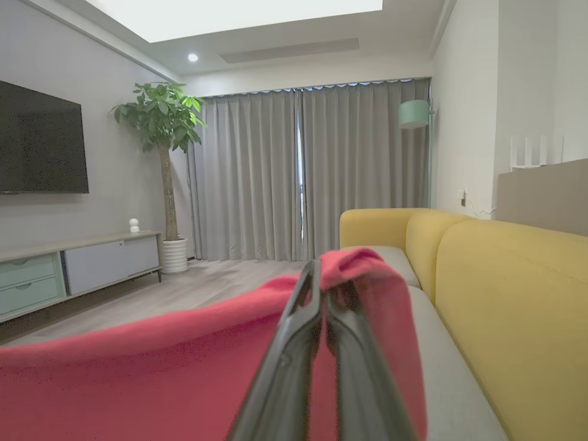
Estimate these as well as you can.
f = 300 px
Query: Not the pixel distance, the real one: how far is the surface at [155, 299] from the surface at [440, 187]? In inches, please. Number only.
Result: 104
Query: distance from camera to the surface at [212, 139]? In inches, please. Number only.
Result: 154
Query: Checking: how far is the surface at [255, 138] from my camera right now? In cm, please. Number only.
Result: 378
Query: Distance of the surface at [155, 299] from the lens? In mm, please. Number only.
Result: 2459
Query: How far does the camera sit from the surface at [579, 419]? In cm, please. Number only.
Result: 36
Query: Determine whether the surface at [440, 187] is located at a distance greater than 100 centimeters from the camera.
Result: yep
